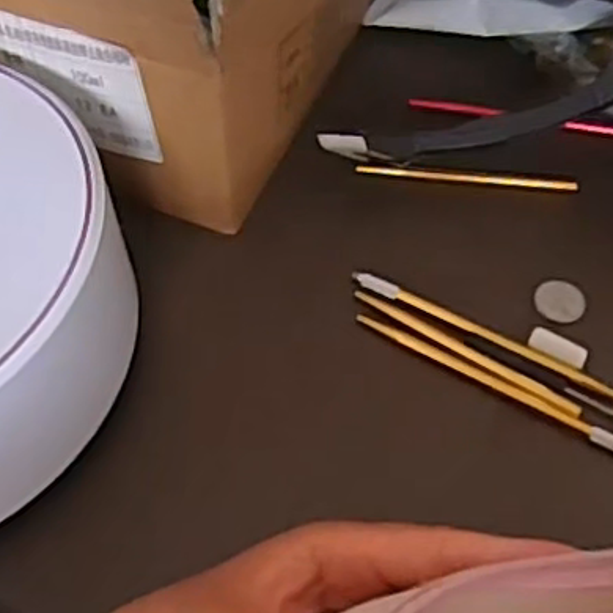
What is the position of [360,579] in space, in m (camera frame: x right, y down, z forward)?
(0.016, 0.082, 0.294)

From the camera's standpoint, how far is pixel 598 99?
17.30 inches

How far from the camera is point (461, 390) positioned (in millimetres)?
413

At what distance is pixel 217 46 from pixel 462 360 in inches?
6.69

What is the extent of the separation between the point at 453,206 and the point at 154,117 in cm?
15.4

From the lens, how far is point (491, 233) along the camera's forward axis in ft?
1.484

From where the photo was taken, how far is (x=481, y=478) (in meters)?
0.408

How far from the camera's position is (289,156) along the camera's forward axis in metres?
0.484

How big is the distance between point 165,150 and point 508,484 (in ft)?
0.679

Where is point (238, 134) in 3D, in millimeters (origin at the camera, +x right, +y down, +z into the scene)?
(-30, -76, 414)

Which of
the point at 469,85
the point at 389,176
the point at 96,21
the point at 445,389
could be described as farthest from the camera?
the point at 469,85

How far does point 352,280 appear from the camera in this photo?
43.7 cm

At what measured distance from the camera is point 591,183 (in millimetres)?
477

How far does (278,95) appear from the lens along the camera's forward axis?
1.408 feet

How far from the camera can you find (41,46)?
399 millimetres

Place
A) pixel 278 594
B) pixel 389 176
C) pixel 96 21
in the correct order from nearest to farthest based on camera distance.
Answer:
1. pixel 278 594
2. pixel 96 21
3. pixel 389 176

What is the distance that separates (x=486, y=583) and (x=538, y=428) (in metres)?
0.143

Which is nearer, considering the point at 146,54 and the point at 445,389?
the point at 146,54

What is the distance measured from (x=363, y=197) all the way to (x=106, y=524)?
0.639ft

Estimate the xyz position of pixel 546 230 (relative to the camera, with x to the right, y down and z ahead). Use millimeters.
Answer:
(115, -37, 455)

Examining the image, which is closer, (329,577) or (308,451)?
(329,577)

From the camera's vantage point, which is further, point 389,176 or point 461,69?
point 461,69

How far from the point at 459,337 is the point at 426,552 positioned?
148 millimetres
